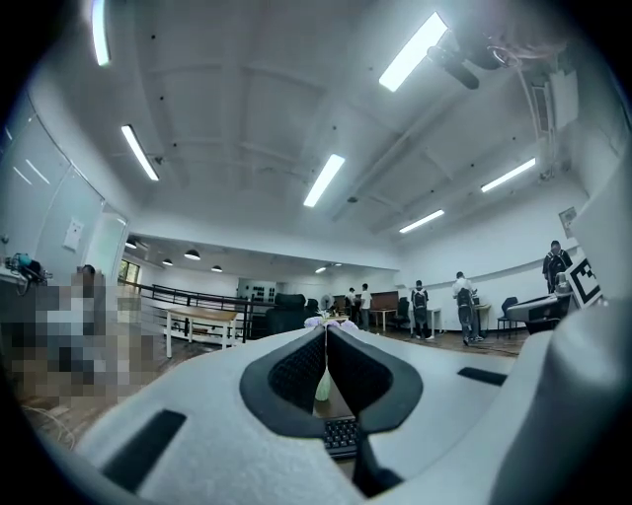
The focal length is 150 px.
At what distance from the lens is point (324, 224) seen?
385.8cm

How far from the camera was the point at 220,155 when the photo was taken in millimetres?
2238

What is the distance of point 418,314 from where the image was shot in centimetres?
304.0

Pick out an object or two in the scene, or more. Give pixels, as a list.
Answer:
- keyboard (341,435)

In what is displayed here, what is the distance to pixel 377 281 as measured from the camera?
5.334 m

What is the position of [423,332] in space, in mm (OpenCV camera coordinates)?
(2479, 1946, 2887)

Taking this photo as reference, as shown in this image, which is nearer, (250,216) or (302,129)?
(302,129)

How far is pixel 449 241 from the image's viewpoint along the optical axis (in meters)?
3.234

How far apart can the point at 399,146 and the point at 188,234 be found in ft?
14.046

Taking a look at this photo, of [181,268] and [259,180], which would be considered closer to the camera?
[259,180]

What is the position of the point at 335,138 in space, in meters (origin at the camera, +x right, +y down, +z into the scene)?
(0.256, -1.844, 2.073)

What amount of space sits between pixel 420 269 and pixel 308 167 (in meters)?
4.035

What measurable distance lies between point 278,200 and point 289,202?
0.275 m

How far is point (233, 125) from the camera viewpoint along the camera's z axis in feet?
5.809

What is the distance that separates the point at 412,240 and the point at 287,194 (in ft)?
12.823

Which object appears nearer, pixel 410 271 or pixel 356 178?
pixel 356 178

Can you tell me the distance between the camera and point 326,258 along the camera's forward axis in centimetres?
360.8

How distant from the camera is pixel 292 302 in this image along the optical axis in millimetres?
1556
